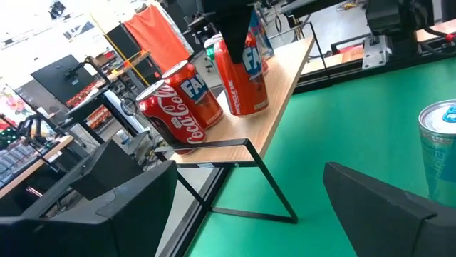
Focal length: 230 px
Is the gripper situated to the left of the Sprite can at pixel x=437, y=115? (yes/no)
Yes.
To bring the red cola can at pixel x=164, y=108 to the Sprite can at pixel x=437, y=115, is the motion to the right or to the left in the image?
Right.
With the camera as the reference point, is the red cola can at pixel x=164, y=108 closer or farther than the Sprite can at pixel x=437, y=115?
Farther.
